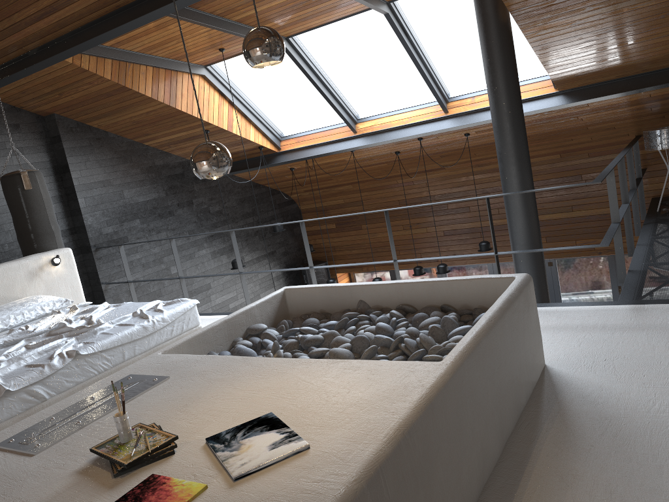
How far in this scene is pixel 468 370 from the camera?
95.2 inches

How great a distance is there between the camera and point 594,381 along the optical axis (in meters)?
3.17

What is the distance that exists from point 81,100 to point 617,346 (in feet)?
20.0

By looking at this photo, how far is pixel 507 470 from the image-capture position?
2526mm

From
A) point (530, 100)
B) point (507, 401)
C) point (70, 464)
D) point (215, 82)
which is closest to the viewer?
point (70, 464)

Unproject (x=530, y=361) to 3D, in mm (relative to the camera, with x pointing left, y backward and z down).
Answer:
(-1089, -3215, 621)

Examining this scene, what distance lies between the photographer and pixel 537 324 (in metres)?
3.41

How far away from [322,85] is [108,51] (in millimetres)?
2489

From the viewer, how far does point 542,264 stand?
535 cm

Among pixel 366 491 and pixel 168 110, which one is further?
pixel 168 110

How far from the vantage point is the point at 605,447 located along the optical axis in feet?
8.37

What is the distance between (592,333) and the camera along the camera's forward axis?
3824 millimetres

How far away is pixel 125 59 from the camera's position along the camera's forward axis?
249 inches

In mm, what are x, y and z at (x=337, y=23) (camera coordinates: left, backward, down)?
(-33, -6438, -2509)

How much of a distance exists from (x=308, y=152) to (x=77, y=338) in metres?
5.09

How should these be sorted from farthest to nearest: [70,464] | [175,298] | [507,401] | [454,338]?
[175,298]
[454,338]
[507,401]
[70,464]

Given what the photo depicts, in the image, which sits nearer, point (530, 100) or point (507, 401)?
point (507, 401)

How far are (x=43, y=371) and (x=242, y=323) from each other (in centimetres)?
121

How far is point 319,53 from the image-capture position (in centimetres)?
690

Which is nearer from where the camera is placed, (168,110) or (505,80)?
(505,80)

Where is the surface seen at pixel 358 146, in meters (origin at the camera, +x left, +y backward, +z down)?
(-0.32, -7.81, -1.40)

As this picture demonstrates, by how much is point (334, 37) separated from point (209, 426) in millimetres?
5427

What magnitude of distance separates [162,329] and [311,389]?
204cm
